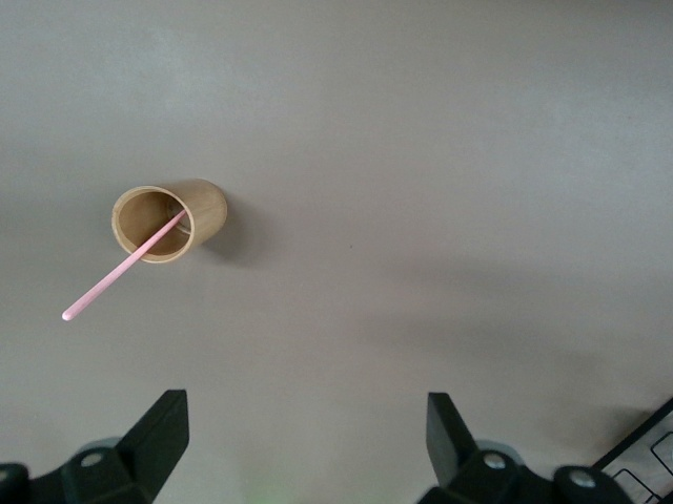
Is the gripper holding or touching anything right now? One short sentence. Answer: No, the gripper's jaws are open and empty.
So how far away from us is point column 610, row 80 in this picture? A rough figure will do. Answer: 495 mm
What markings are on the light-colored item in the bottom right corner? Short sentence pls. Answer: It has black angular lines on a light surface.
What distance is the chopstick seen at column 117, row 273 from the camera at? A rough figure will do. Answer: 394 mm
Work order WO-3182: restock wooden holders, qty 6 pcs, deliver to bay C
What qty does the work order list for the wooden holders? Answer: 6 pcs
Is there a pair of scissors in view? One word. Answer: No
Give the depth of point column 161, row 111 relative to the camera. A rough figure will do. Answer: 507 mm
